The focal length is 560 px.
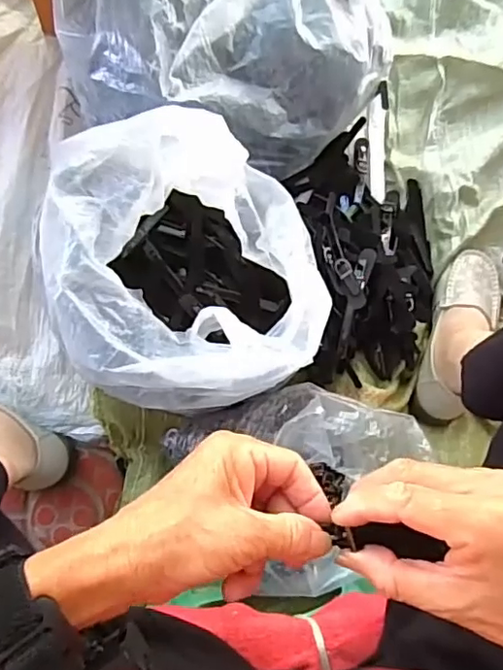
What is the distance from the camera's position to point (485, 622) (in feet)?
0.815

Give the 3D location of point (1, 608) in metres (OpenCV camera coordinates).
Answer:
(-0.102, 0.112, 0.224)

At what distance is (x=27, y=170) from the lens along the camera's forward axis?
0.678 metres

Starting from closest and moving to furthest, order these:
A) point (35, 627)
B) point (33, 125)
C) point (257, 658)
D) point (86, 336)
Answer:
point (35, 627) < point (257, 658) < point (86, 336) < point (33, 125)

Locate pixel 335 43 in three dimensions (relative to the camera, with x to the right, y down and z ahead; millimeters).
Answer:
(90, -317, 620)

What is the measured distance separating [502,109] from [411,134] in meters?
0.126

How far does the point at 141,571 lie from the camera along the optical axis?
0.239 m

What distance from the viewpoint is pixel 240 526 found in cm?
24.9

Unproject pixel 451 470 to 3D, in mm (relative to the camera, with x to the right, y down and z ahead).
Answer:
(90, 62, 260)

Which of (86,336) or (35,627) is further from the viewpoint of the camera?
(86,336)

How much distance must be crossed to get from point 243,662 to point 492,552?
26.9 cm

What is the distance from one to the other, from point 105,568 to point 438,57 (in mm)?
757

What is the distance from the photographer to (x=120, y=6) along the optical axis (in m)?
0.559

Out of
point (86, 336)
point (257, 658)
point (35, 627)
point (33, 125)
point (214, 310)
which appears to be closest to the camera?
point (35, 627)

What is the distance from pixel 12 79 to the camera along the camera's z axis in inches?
27.44

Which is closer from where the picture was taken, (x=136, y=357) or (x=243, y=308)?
(x=136, y=357)

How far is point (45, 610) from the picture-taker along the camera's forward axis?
0.228m

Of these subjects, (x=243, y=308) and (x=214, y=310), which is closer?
(x=214, y=310)

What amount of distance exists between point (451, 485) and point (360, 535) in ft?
0.170

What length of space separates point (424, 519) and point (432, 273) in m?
0.528

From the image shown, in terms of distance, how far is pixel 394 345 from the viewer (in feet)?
2.188

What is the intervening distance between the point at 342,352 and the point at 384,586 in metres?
0.395

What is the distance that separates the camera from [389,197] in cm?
74.7
